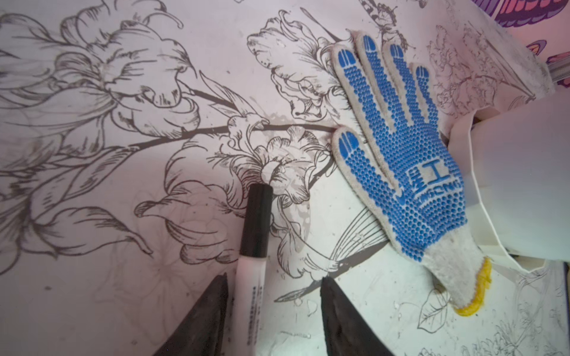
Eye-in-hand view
<question>If a depth image from this camera shows near things brighter, would the blue dotted glove appear brighter than the black pen cap at [258, 213]?
Options: no | yes</question>
<answer>no</answer>
<question>To push the blue dotted glove away from the black pen cap at [258, 213], which side of the blue dotted glove does my hand go on, right or left, from the camera's view?
Options: right | left</question>
<answer>left</answer>
<question>If the aim is to nudge the blue dotted glove so it ends up nearer the black pen cap at [258, 213], should the gripper contact the blue dotted glove on its right or left side from the camera's perspective?
Options: right | left</question>
<answer>right</answer>
